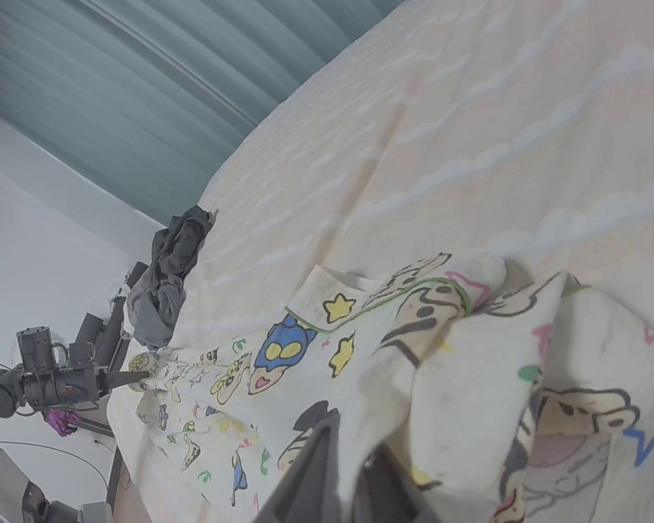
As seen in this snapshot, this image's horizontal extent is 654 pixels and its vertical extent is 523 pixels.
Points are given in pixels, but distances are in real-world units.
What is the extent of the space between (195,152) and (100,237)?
131.4 centimetres

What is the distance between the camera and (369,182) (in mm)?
250

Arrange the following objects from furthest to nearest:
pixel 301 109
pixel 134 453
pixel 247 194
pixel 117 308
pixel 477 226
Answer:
pixel 117 308, pixel 301 109, pixel 247 194, pixel 134 453, pixel 477 226

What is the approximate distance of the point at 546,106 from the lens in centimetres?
12.6

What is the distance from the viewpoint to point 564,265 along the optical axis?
0.314ft

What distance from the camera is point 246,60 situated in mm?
1274

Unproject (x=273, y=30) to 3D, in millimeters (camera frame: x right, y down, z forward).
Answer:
(-277, -1158, 1140)

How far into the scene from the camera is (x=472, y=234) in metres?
0.142

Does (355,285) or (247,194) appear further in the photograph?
(247,194)

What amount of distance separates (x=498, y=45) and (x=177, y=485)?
1.813ft

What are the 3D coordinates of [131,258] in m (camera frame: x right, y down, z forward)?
(-1.870, -0.049, 2.309)

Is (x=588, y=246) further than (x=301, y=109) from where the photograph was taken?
No

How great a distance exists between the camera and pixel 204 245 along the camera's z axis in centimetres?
70.2

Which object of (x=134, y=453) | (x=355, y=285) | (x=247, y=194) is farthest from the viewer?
(x=247, y=194)

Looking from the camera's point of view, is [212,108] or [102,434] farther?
[102,434]

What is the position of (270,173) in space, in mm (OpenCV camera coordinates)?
(-121, -186, 565)

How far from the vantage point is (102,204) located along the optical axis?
2156mm

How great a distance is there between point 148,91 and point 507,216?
6.721 feet

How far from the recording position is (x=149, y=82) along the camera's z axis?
4.423 feet

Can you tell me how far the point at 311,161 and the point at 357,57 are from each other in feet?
1.502

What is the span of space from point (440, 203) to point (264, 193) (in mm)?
406

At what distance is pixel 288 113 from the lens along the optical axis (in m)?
0.864

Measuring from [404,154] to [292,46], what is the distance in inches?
55.82
